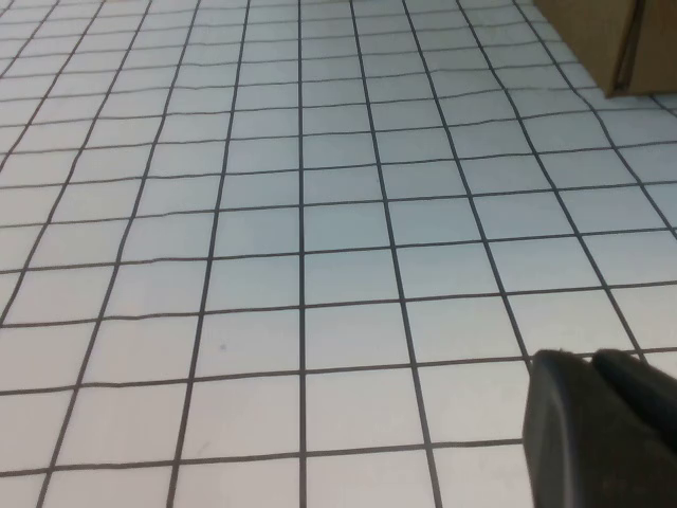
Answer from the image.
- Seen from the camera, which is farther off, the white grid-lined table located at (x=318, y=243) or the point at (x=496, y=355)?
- The white grid-lined table located at (x=318, y=243).
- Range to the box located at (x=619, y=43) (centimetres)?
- 42 centimetres.
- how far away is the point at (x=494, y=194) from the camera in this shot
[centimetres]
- 37 centimetres.
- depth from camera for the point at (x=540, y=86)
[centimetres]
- 46 centimetres.
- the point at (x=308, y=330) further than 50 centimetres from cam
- No.
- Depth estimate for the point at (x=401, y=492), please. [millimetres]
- 236 millimetres.
